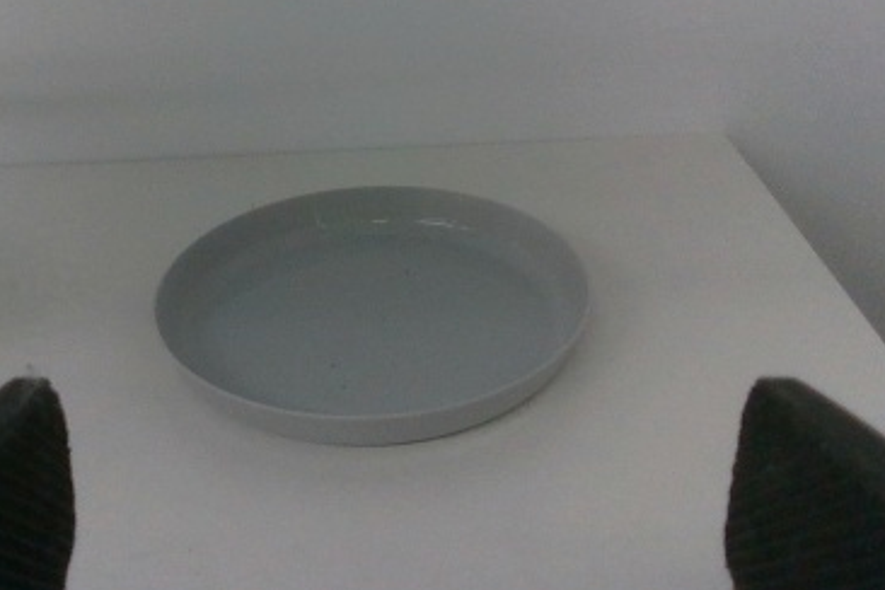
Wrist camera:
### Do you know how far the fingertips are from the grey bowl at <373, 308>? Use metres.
Close to 0.372 metres.

